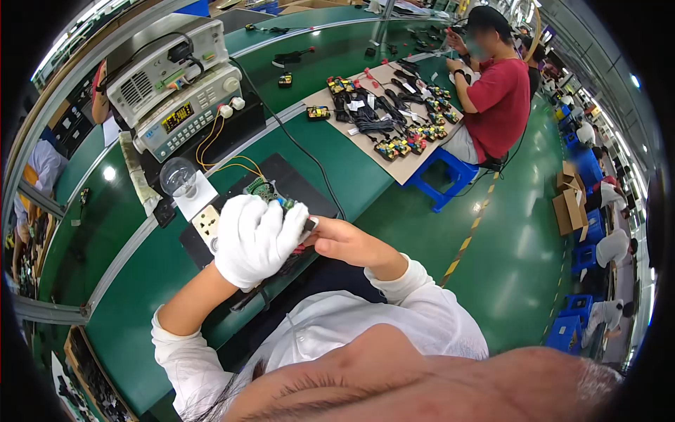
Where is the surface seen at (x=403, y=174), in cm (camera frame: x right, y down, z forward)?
(17.1, -11.0, 50.4)

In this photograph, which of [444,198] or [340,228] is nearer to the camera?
[340,228]

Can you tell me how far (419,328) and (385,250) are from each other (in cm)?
12.0

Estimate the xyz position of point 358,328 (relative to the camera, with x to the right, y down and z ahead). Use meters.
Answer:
(0.034, 0.148, 0.264)

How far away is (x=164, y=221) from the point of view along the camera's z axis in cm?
37.4

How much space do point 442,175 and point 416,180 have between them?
73.8 centimetres

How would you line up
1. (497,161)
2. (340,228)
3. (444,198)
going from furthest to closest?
(444,198) → (497,161) → (340,228)

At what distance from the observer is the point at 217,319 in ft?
1.11

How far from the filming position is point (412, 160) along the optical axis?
52.4cm

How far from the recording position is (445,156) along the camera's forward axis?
1.04 m

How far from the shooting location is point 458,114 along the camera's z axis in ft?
2.04

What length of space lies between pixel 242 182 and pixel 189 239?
160 mm

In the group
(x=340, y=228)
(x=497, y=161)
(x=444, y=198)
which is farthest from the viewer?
(x=444, y=198)

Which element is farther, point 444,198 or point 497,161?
point 444,198

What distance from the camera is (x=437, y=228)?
1.33 metres

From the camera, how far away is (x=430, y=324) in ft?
0.72

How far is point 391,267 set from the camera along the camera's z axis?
320 mm

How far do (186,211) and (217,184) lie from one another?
0.297ft

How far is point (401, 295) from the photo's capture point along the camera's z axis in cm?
38.0

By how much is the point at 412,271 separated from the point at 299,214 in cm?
25.0

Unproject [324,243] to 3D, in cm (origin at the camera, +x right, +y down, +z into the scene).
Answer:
(-0.9, 2.5, 22.4)

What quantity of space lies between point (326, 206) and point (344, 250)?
18.9 cm
